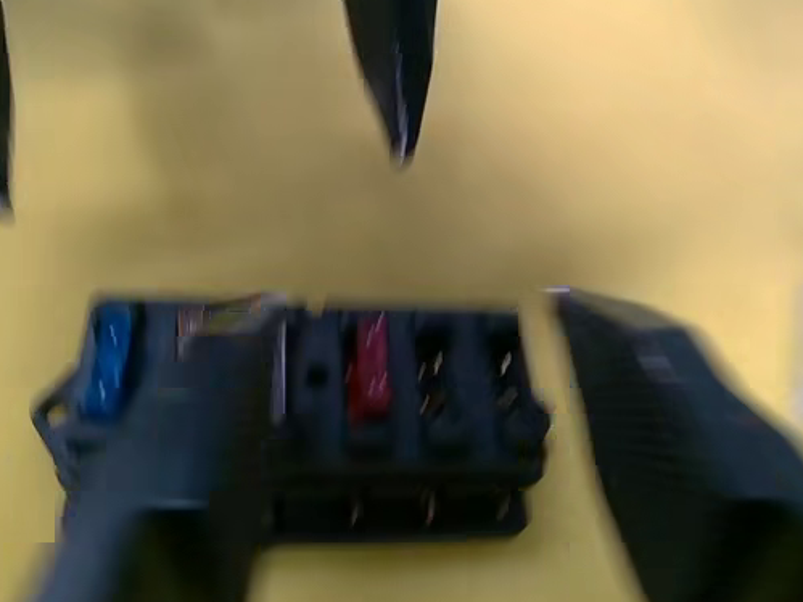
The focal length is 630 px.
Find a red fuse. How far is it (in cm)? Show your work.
Location: (369, 383)
Endpoints: (365, 318), (370, 419)
Apparent span = sqrt((370 - 365)^2 + (419 - 318)^2) = 101 px
Actual span: about 2.0 cm
Distance = focal length * actual span / apparent span = 630 * 2.0 / 101 = 12.5 cm
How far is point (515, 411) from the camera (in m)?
0.122
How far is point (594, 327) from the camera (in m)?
0.086
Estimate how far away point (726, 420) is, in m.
0.065
